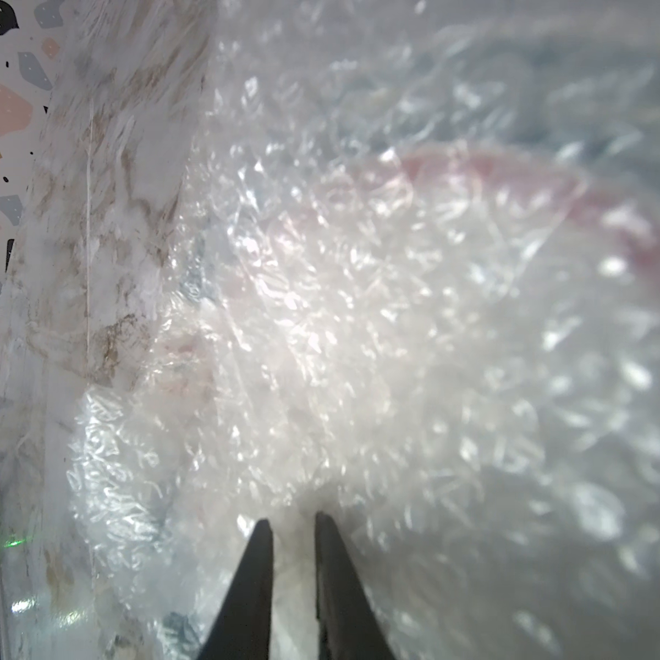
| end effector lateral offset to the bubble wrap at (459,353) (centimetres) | right 3.6 |
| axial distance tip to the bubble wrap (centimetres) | 0.9 |
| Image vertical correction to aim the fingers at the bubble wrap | up |
